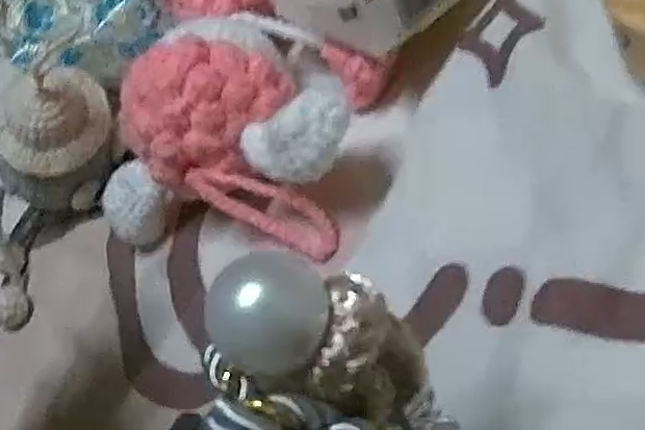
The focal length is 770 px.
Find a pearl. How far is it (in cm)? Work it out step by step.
Position in the image: (266, 304)
Edges: (205, 314), (330, 314)
Apparent size = 330 - 205 = 125 px
True size ≈ 1.7 cm
Depth = focal length · true size / apparent size = 770 · 1.7 / 125 = 10.5 cm
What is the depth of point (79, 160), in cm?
27.1
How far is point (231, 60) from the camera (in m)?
0.21
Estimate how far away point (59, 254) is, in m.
0.29
